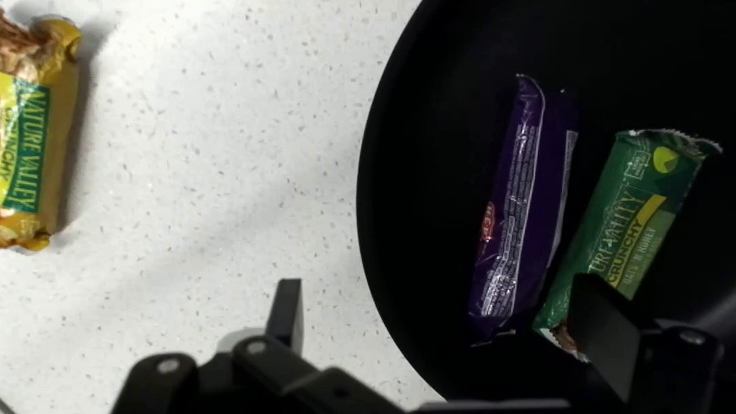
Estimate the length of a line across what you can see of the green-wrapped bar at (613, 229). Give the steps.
Physical span: about 4.3 cm
Edges: (585, 212), (656, 255)
Span in pixels = sqrt((656 - 585)^2 + (255 - 212)^2) = 83 px
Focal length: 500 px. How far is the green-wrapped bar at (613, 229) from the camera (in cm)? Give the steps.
Distance from the camera = focal length * physical span / span in pixels = 500 * 4.3 / 83 = 25.9 cm
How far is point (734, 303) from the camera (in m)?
0.291
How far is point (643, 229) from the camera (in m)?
0.260
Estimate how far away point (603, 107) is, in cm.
26.3
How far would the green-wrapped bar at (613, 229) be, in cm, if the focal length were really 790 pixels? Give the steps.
Distance from the camera = focal length * physical span / span in pixels = 790 * 4.3 / 83 = 40.9 cm
